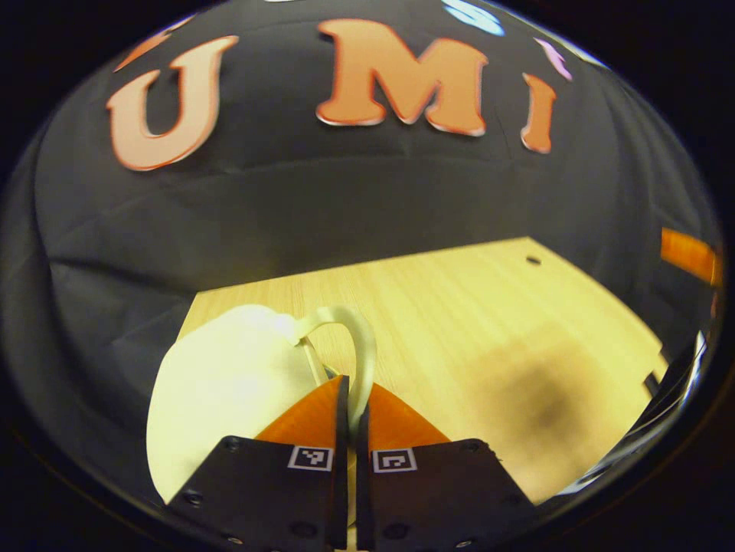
The spot at (509,402) has a depth from the camera of 12.3 inches.
Seen from the camera, of the spot at (217,266) and the spot at (390,244) the further one is the spot at (390,244).
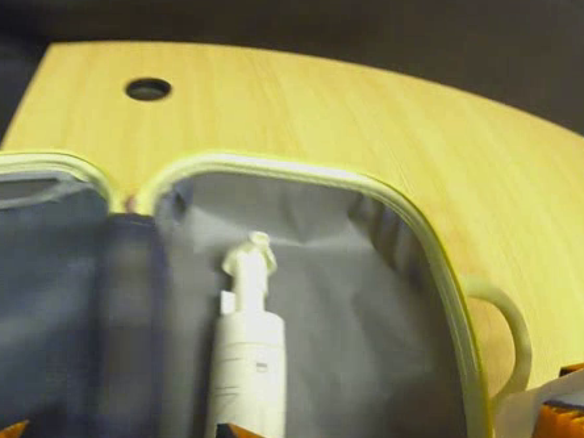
The spot at (372,88) has a depth from the camera of 24.1 inches.
Seen from the camera, of the spot at (109,95) and the spot at (358,325) the further one is the spot at (109,95).
